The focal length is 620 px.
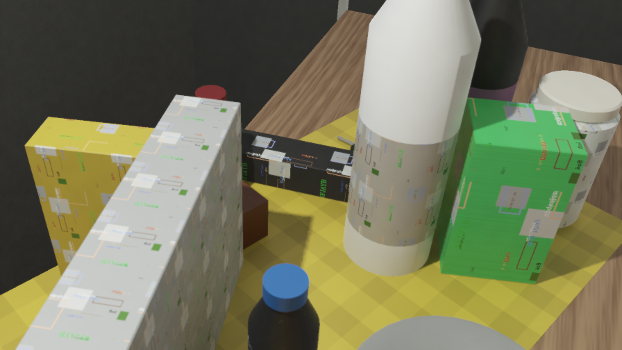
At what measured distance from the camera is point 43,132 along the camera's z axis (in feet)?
1.525

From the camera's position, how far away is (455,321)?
53.0 centimetres

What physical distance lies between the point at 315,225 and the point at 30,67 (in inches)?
19.19

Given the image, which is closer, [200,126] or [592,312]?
[200,126]

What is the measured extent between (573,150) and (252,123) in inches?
16.17

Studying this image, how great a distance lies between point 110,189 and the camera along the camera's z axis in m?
0.470

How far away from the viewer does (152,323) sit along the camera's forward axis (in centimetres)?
33.4

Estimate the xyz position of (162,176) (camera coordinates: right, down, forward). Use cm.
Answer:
(-9.8, 0.1, 40.7)

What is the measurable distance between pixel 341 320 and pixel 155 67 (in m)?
0.764

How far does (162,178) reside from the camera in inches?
15.95

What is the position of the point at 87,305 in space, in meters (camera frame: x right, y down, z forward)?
(-0.116, 0.068, 0.320)

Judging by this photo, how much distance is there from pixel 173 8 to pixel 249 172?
601mm

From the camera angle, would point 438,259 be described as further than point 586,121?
Yes

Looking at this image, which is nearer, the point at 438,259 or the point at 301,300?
the point at 301,300

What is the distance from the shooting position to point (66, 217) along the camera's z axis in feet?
1.618

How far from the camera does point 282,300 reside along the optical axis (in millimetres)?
387

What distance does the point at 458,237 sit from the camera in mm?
569

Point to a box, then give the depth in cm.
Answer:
(507, 189), 53.0 cm
